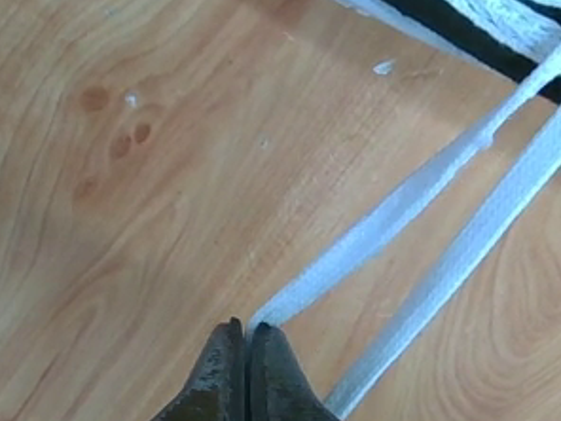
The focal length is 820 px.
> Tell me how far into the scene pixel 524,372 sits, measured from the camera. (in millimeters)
197 millimeters
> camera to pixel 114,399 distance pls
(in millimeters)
186 millimeters
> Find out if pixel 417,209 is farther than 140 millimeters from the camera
yes
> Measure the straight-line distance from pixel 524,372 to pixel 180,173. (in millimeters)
95 millimeters
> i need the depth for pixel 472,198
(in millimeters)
180 millimeters
